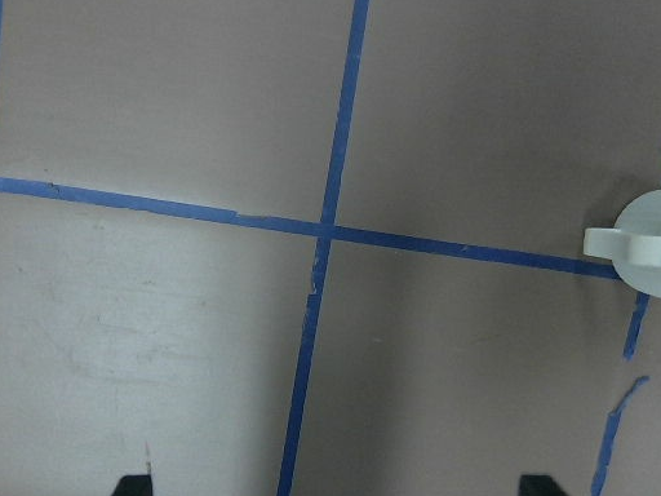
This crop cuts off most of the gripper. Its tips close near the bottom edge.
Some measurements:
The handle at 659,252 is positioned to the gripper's right.
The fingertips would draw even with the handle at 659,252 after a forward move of 8.0 inches.
